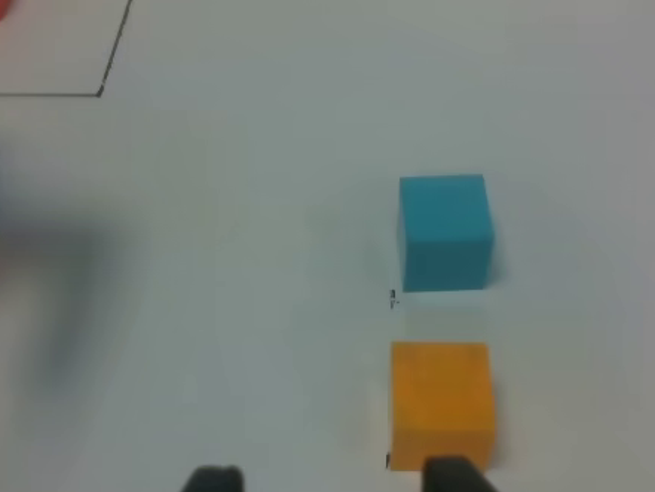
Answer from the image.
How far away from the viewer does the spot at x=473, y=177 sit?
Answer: About 17.4 inches.
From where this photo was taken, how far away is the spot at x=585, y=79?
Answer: Roughly 21.5 inches from the viewpoint.
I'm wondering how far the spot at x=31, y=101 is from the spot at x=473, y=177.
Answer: About 10.7 inches.
